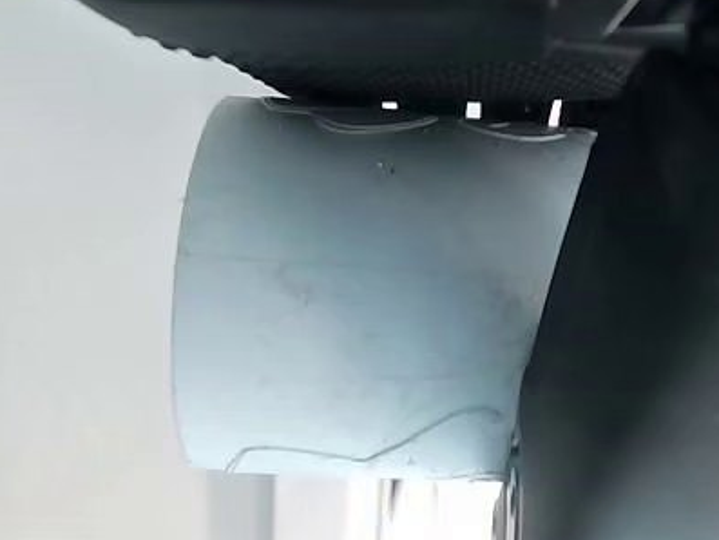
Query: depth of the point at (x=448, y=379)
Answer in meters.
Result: 0.074 m
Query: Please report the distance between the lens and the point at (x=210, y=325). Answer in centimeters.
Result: 7.8 cm
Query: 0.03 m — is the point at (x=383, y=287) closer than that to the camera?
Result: no
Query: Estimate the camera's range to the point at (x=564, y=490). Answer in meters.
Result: 0.059 m
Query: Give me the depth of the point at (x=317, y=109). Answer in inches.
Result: 3.4 in
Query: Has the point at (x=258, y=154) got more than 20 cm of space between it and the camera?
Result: no
